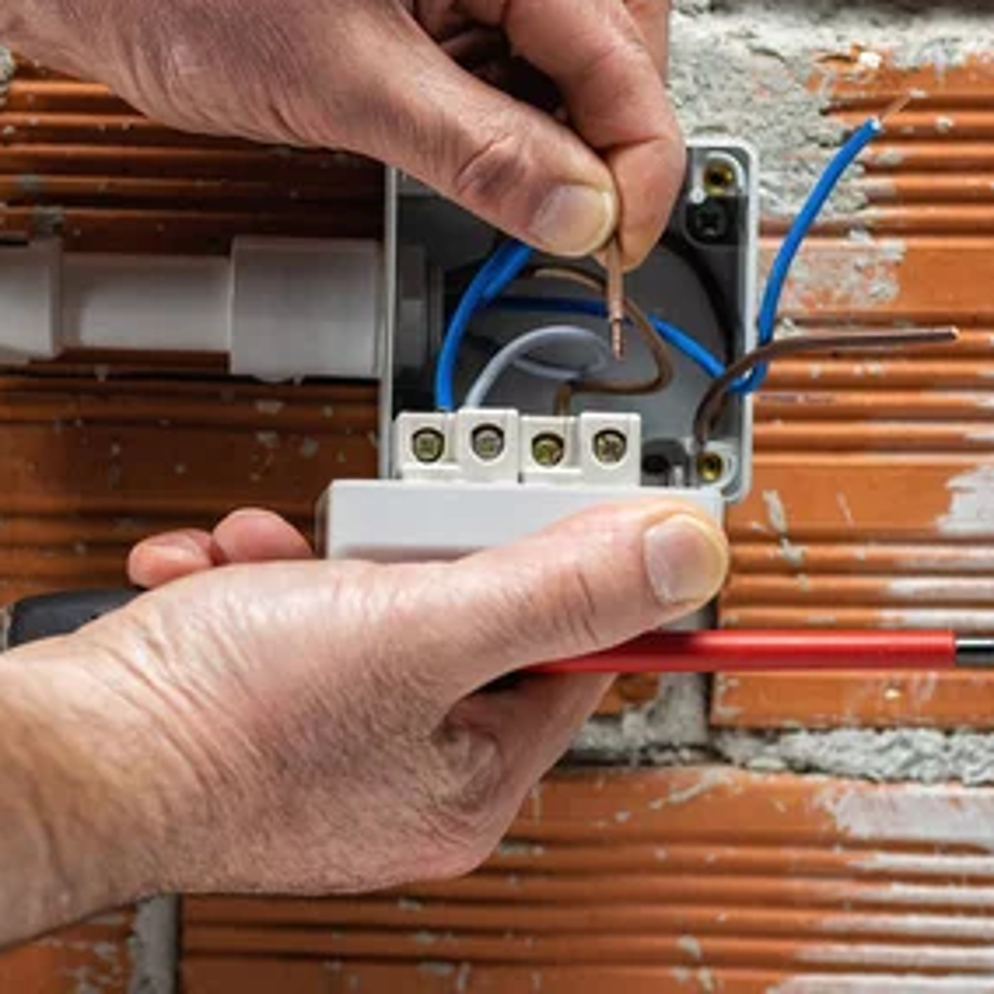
From where this photo was taken, how far away is the screwdriver?
Answer: roughly 0.594 m
what depth is pixel column 722, row 449 at
Answer: roughly 0.639 m
What's the camera depth reading for the grey electrical box near column 656, row 288?
Answer: roughly 0.656 m
Estimate the real-world distance between pixel column 635, row 110 and the grey electrical box near column 656, row 288.
Answer: roughly 0.055 m
distance camera pixel column 635, row 110
Answer: roughly 0.619 m
What's the range from the camera to pixel column 834, row 544?
Answer: roughly 0.706 m
Can you tell how far pixel column 628, row 96 is from the camera?
Answer: roughly 0.619 m
Q: distance between pixel column 628, row 96 and the screwdriver near column 631, row 652?
Answer: roughly 0.123 m
